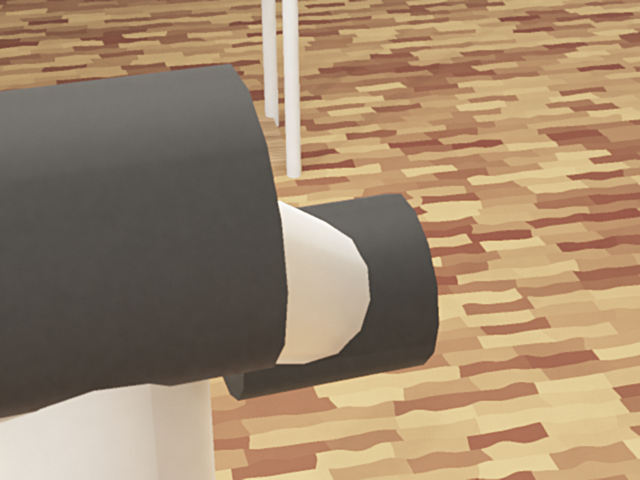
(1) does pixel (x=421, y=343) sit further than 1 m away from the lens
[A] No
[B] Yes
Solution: A
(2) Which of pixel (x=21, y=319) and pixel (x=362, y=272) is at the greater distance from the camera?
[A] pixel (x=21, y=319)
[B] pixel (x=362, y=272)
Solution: B
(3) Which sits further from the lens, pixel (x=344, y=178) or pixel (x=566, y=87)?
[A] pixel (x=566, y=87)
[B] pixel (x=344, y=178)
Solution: A
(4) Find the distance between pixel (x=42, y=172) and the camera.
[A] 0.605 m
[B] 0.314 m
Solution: B
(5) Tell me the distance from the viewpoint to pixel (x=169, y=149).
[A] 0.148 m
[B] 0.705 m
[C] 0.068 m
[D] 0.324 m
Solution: D
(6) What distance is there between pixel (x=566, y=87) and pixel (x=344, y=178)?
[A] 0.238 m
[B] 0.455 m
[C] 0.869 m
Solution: B
